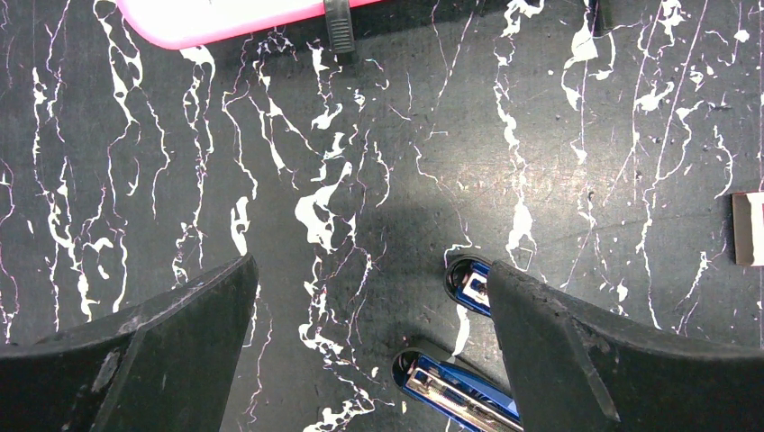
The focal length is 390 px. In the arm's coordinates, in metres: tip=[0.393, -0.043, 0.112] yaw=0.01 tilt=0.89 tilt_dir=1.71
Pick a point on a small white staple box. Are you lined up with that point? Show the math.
Small white staple box: at (746, 202)
Spot straight below the gripper: (394, 248)
Offset right in the image ≈ 0.188 m
Offset up in the image ≈ 0.028 m
Image right, in the arm's axes = (cos(yaw), sin(yaw)) = (cos(0.01), sin(0.01)) = (1.000, 0.010)
Image up, in the arm's axes = (-sin(yaw), cos(yaw)) = (-0.010, 1.000)
Move = offset right * image right + offset up * image up = 0.188 * (1.000, 0.010) + 0.028 * (-0.010, 1.000) = (0.188, 0.030) m
Goal = tip + move = (0.393, -0.043) + (0.188, 0.030) = (0.581, -0.013) m
Length of the move = sqrt(0.188^2 + 0.030^2) = 0.190 m
Lined up (within 0.02 m)? 0.190 >= 0.02, so no
